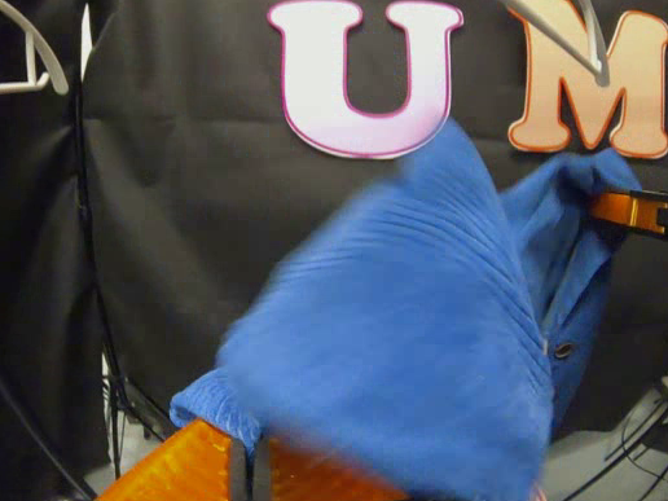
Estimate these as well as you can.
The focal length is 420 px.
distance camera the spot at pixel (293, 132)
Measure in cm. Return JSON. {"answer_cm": 60.1}
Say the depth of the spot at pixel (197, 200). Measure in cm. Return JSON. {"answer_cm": 63.3}
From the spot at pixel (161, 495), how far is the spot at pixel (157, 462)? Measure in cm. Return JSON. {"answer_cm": 1.6}
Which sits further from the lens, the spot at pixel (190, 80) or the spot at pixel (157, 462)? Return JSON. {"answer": "spot at pixel (190, 80)"}
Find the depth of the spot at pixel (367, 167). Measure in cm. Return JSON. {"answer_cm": 61.1}
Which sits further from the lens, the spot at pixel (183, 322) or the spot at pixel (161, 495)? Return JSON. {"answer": "spot at pixel (183, 322)"}
